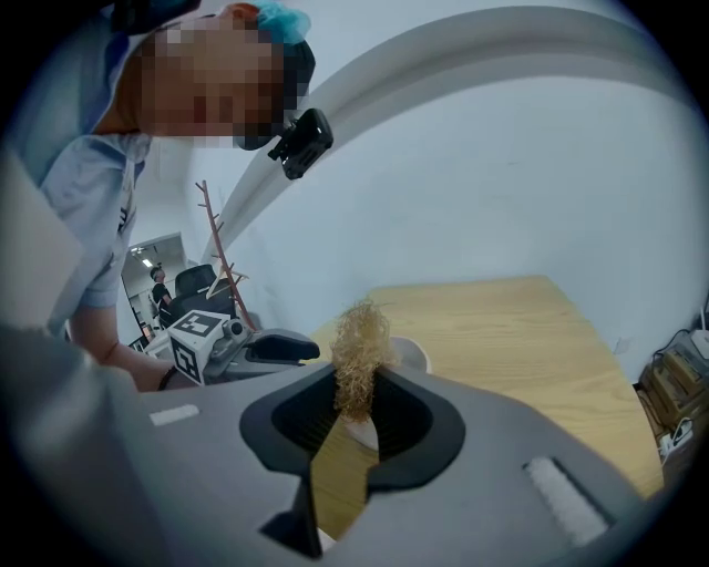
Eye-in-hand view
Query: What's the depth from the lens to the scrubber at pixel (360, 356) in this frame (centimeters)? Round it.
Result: 9 cm.
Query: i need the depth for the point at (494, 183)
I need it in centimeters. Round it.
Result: 34 cm from the camera.
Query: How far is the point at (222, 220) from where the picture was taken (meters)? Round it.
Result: Approximately 1.09 m.
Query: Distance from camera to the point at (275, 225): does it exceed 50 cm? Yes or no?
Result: Yes.
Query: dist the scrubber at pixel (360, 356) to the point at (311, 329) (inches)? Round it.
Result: Best guess: 41 in.
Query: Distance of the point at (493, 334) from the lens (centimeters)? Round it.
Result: It's about 23 cm away.
